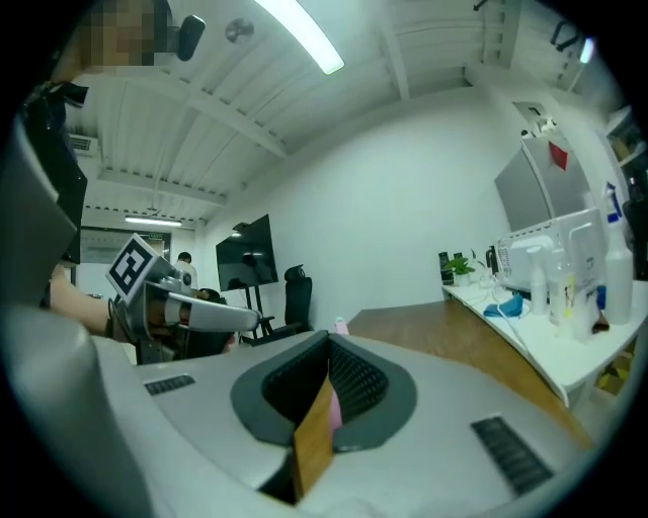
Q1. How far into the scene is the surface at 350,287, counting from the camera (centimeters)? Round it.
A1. Estimated at 141 centimeters.

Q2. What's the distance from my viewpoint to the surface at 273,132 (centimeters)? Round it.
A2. It's roughly 158 centimeters from the lens.

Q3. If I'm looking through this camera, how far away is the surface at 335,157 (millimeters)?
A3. 1509 millimeters or so.

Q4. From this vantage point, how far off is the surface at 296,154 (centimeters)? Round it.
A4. Maybe 181 centimeters.

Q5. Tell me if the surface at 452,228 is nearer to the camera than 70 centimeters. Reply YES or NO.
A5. NO

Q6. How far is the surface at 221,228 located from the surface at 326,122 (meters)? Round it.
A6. Around 2.74 meters, point to point.

